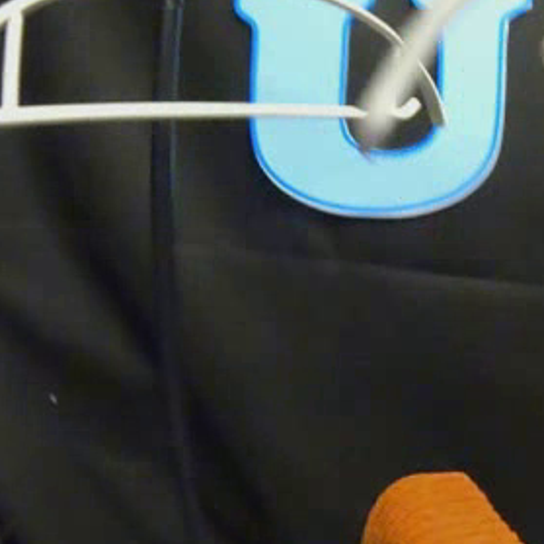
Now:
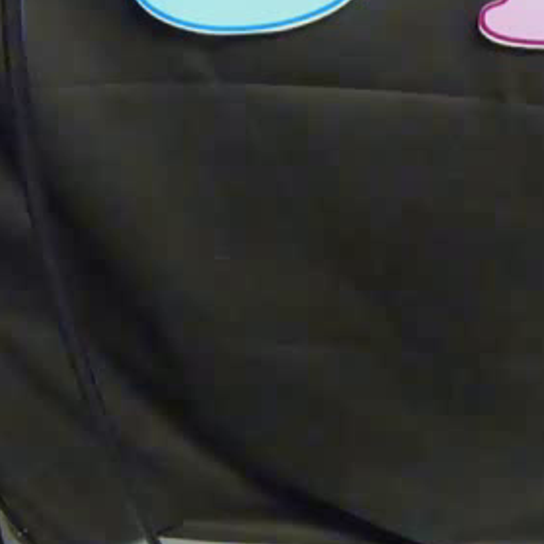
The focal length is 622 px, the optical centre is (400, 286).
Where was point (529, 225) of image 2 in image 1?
out of view
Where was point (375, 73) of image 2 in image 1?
[490, 263]
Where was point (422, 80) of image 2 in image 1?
[534, 272]
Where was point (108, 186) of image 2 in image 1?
[216, 341]
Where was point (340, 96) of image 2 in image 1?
[456, 280]
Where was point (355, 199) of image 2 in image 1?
[462, 379]
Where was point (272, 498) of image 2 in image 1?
out of view
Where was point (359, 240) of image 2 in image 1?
[461, 417]
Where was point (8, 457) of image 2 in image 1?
out of view
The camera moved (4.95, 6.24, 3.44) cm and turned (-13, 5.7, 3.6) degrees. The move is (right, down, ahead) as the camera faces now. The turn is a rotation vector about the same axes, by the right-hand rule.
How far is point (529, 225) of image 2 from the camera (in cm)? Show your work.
In image 1: out of view, so can't triangulate
Depth ≈ 64.7 cm
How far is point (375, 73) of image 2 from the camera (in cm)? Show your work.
In image 1: (490, 263)
Lens distortion: too large to triangulate
Depth ≈ 58.1 cm
